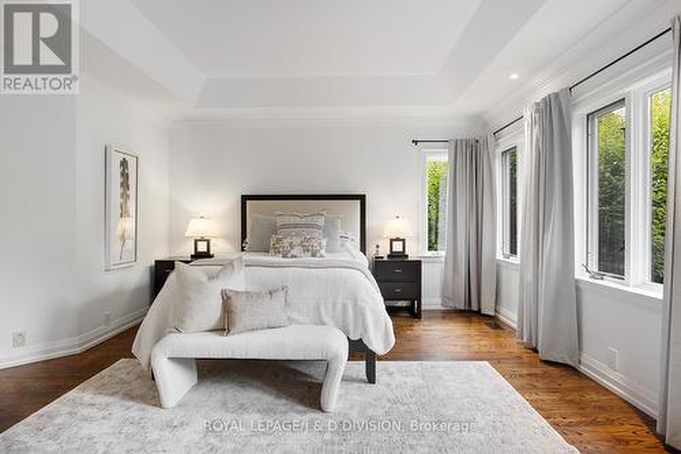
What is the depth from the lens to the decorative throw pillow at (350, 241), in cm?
485.2
